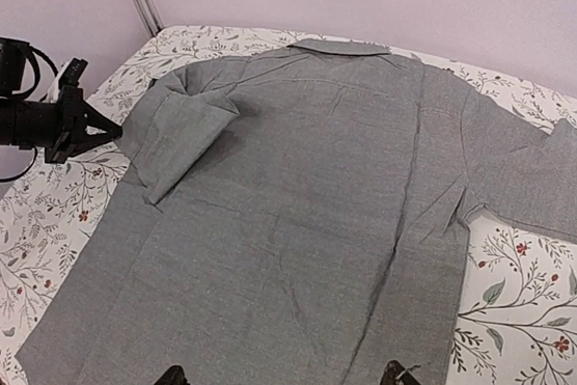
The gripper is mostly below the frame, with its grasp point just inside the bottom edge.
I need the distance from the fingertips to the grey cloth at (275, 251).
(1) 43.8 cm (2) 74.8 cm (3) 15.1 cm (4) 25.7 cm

4

